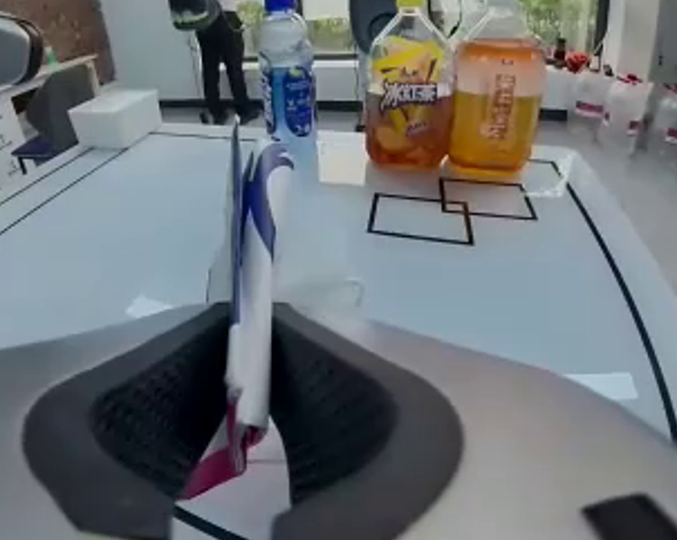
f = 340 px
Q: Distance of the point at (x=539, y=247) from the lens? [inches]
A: Approximately 12.3 in.
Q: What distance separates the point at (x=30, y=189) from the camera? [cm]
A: About 35.7 cm.
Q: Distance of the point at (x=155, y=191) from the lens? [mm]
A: Maybe 368 mm.
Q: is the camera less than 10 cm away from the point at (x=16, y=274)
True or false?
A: false
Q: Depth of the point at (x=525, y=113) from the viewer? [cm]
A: Close to 33.2 cm.
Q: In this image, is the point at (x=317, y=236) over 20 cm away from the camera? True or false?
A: true
